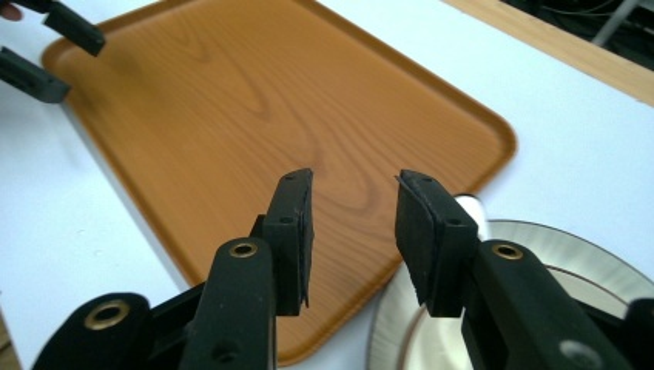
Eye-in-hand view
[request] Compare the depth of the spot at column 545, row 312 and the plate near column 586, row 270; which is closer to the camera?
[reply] spot at column 545, row 312
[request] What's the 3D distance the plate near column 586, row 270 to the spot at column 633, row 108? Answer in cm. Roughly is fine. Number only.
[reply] 20
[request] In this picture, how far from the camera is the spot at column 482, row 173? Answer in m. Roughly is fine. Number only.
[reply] 0.26
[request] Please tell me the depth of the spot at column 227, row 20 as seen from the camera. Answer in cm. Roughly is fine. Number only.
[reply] 37
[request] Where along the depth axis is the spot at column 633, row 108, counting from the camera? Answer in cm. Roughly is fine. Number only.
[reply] 30
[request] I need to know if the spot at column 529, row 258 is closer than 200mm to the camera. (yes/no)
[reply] yes
